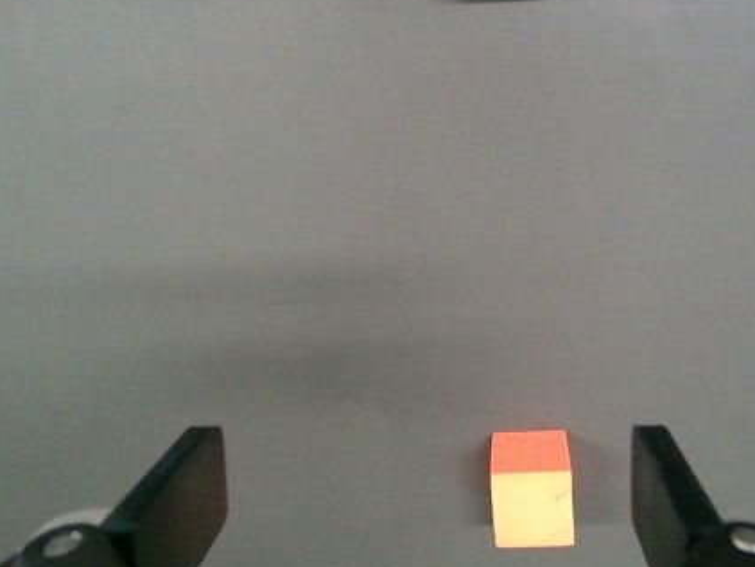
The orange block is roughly 5.8 cm across.
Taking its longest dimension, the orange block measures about 8.3 cm.
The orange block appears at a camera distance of 50.9 cm.
